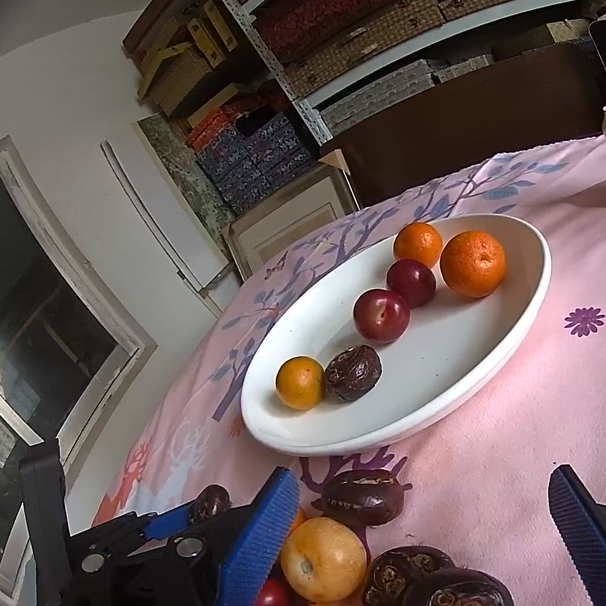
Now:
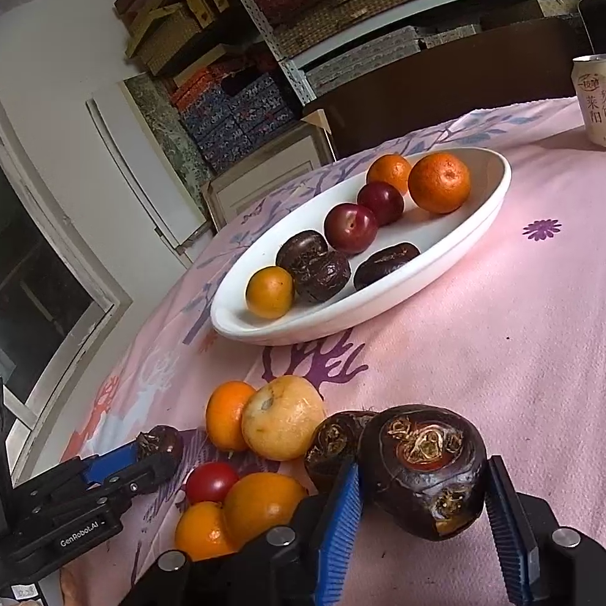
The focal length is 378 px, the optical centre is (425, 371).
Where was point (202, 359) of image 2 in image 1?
[235, 443]
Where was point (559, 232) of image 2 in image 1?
[603, 326]
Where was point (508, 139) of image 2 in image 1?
[537, 193]
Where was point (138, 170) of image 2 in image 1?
[157, 213]
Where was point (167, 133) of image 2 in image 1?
[185, 175]
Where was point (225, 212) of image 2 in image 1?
[247, 254]
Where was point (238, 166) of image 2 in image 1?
[258, 208]
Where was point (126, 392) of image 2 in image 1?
[157, 464]
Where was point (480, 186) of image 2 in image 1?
[517, 272]
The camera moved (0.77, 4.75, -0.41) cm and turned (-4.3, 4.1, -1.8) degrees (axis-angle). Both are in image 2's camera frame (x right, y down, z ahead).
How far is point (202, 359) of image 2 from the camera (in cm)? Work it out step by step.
In image 1: (235, 443)
Lens distortion: too large to triangulate
Estimated depth ~ 29.5 cm
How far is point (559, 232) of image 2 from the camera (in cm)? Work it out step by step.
In image 1: (603, 326)
Lens distortion: too large to triangulate
Estimated depth ~ 21.2 cm
